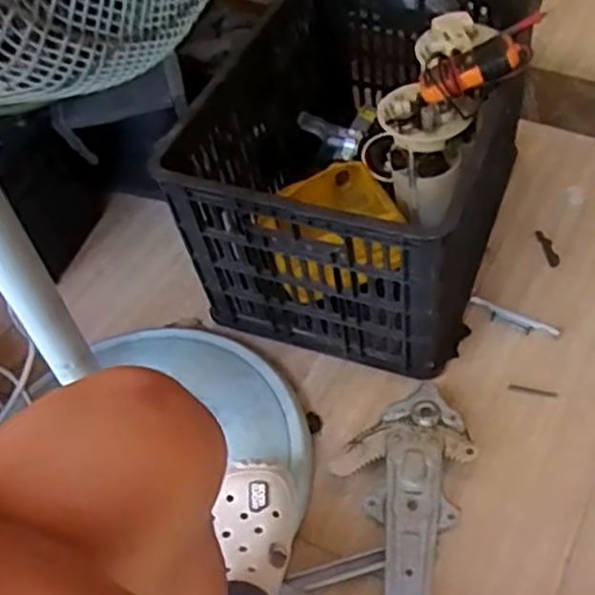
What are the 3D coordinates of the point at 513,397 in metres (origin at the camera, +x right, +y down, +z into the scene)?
(0.259, 0.119, 0.826)

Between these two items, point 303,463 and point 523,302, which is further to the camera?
point 523,302

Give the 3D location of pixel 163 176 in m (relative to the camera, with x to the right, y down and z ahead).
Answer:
(-0.132, -0.121, 0.732)

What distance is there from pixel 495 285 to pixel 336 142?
12.17 inches

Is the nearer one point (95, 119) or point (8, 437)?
point (8, 437)

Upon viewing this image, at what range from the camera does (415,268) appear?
2.294ft

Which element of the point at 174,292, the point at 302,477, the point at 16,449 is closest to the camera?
the point at 16,449

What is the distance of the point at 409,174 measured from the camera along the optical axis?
0.885m

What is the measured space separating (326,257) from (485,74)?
270 millimetres

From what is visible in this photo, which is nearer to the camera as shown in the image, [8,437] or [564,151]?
[8,437]

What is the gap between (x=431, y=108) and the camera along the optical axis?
2.673ft

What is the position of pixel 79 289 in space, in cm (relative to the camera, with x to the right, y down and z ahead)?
(-29.8, -1.1, 101.9)

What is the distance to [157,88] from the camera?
0.846 m

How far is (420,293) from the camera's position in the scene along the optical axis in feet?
2.398

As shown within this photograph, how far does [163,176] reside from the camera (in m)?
0.732

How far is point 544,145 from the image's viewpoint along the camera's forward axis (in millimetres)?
1071

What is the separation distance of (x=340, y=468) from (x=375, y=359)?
15.3cm

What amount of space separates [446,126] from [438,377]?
0.978ft

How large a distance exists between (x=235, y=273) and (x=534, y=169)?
49.9cm

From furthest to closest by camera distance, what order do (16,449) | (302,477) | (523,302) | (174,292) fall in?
(174,292), (523,302), (302,477), (16,449)

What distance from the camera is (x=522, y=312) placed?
894mm

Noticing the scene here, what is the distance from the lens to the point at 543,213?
98.2cm

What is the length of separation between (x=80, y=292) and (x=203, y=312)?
0.176 m
